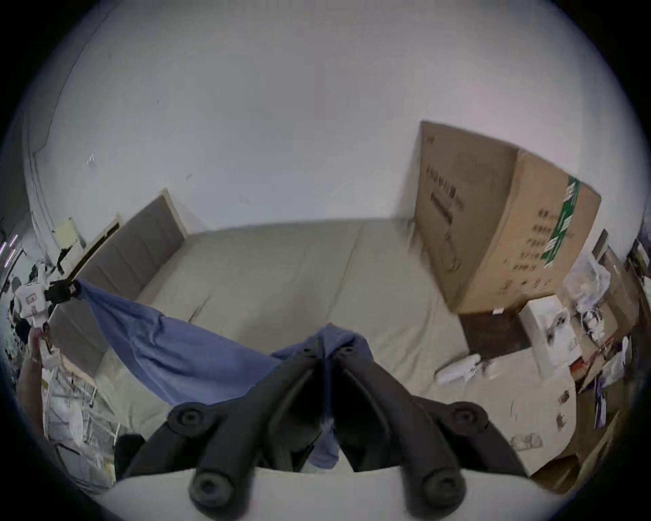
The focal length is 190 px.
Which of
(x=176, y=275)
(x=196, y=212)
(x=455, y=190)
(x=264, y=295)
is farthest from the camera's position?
(x=196, y=212)

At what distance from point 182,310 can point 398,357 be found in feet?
2.651

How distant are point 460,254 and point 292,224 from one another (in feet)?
2.707

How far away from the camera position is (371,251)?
31.10 inches

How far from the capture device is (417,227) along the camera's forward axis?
0.897 metres

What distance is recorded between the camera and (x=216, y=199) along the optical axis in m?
1.031

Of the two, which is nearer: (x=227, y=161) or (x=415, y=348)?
(x=415, y=348)

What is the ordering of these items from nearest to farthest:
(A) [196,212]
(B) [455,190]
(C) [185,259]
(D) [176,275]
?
(B) [455,190] < (D) [176,275] < (C) [185,259] < (A) [196,212]

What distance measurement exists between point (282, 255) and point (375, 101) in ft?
2.636

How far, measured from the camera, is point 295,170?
2.908 ft

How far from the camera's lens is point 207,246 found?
1004 mm

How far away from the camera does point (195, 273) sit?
821 millimetres

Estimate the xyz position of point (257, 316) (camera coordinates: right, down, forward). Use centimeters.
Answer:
(-22.7, 18.6, 60.2)

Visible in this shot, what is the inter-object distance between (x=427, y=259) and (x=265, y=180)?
2.854 ft

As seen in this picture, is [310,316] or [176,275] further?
[176,275]

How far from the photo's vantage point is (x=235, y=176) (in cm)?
93.0

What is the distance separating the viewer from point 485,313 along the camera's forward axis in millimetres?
487

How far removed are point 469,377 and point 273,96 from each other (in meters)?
1.252

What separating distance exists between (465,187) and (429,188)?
0.313 m

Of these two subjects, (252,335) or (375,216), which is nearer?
(252,335)

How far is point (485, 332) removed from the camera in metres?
0.438

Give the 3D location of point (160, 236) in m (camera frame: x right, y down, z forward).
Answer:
(-1.057, -0.157, 0.930)

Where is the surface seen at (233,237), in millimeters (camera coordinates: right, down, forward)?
(-536, -135, 1032)
